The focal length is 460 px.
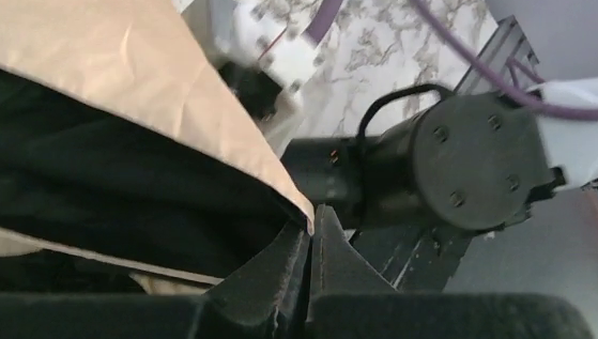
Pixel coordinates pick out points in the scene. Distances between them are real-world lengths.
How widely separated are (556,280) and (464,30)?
14.86 inches

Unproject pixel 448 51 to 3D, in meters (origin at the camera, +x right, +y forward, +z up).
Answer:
(0.192, 0.576, 0.151)

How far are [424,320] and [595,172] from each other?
25.8cm

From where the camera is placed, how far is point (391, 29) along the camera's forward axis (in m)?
0.513

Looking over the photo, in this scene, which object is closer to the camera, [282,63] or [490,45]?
[282,63]

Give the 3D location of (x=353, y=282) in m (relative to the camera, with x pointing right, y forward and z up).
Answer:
(0.010, 0.084, -0.021)

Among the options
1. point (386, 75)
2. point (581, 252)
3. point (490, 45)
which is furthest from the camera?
point (581, 252)

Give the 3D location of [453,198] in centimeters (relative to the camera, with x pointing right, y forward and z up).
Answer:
(6.3, 18.6, -1.2)

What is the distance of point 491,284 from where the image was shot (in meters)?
0.537

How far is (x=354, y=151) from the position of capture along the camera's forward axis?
0.847ft

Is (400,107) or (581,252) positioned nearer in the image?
(400,107)

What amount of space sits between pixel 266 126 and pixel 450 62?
1.466 ft

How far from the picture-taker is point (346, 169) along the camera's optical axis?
9.90 inches

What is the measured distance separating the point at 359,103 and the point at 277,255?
0.377 m

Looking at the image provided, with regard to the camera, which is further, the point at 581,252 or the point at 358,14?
the point at 581,252

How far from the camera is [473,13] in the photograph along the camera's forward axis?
2.079 ft

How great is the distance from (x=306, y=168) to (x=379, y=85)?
10.47 inches

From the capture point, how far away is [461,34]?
0.604 metres

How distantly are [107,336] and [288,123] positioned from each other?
16.5cm

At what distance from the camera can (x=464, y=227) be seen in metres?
0.185

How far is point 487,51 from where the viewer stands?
2.100ft

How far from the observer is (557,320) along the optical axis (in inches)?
1.27

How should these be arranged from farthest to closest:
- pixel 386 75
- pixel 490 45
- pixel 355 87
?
pixel 490 45 > pixel 386 75 > pixel 355 87
